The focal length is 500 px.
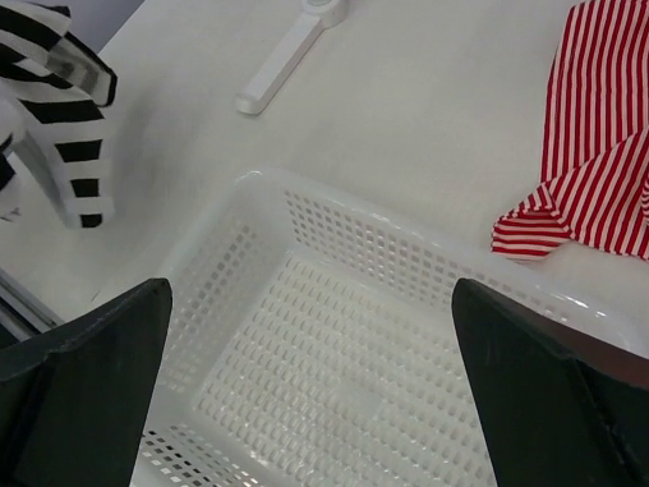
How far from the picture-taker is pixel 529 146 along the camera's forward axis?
49.8cm

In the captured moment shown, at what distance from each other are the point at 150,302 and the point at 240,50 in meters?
0.590

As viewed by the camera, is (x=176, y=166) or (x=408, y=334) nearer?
(x=408, y=334)

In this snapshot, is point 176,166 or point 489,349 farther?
point 176,166

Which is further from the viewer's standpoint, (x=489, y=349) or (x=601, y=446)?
(x=489, y=349)

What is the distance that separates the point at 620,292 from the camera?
0.423 metres

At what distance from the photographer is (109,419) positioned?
10.7cm

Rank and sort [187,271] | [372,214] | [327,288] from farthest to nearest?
1. [327,288]
2. [187,271]
3. [372,214]

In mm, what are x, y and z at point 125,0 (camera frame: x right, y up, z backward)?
(-316, 386, -771)

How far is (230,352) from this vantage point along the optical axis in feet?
1.605

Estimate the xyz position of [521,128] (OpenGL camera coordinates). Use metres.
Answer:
(0.201, 0.117, -0.508)

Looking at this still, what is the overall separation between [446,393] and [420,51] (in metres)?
0.382

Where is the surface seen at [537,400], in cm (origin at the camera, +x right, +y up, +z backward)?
(4.1, -3.0, -9.7)

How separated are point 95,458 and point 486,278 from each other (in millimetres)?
313

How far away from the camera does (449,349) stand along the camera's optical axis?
0.440 m

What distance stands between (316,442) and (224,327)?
0.452 ft

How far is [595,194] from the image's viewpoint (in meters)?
0.447

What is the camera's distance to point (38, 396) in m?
0.080

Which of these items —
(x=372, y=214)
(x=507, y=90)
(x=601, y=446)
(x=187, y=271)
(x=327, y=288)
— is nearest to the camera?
(x=601, y=446)

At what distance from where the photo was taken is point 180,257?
1.393 feet

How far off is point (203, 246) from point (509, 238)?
268 millimetres

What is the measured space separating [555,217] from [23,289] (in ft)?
1.909

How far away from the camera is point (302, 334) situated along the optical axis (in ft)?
1.569
